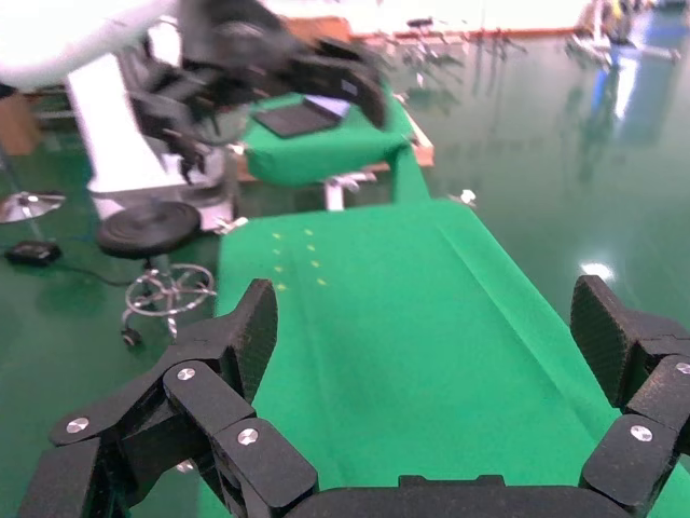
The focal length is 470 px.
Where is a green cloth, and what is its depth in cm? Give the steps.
Pixel: (299, 161)
Edge pixels: (247, 157), (409, 124)
Apparent size = sqrt((409 - 247)^2 + (157 - 124)^2) = 165 px
Physical size: about 51.3 cm
Distance from the camera = focal length * physical size / apparent size = 470 * 51.3 / 165 = 146.1 cm
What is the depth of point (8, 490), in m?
1.061
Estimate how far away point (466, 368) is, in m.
0.676
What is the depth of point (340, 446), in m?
0.577
